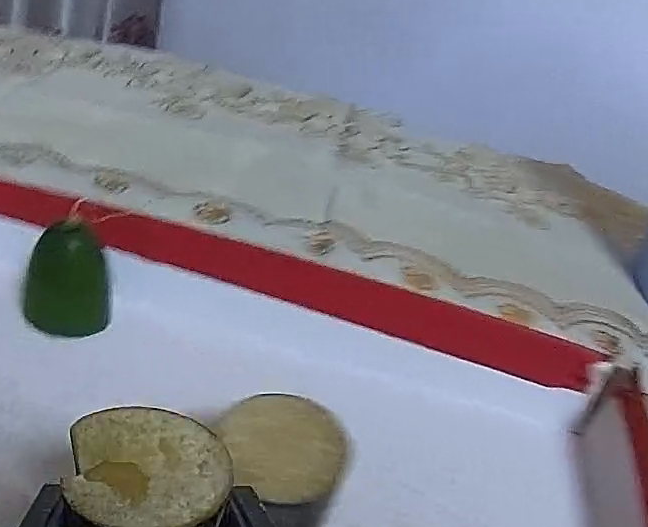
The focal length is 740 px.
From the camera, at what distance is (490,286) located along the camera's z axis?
1.233 feet

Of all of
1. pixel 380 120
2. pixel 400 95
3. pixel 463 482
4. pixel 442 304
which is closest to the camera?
pixel 463 482

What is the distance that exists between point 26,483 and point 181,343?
8.3cm

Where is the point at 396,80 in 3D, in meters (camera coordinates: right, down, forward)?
(0.117, -0.275, 1.113)

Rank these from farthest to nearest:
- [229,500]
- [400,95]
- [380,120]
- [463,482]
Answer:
[400,95]
[380,120]
[463,482]
[229,500]

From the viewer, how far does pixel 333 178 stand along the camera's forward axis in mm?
440

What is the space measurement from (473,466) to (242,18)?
1068mm

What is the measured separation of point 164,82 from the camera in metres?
0.51

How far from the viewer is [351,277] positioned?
0.27m

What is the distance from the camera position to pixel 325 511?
7.28 inches

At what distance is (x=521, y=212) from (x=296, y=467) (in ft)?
1.14

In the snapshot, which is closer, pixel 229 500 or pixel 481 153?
pixel 229 500

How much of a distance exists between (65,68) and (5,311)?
0.964 feet

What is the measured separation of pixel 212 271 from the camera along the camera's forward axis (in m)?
0.27

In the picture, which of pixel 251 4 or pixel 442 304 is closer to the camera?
pixel 442 304

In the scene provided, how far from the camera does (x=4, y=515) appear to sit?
17.2cm

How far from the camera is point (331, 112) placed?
0.55 m

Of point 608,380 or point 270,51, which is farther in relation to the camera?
point 270,51

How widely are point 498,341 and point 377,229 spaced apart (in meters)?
0.14

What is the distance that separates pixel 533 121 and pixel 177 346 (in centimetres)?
89.2

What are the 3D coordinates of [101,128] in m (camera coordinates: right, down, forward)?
(-0.126, -0.079, 0.414)

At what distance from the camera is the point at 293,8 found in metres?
1.15

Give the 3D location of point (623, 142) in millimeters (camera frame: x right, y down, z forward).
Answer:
(428, -171, 988)
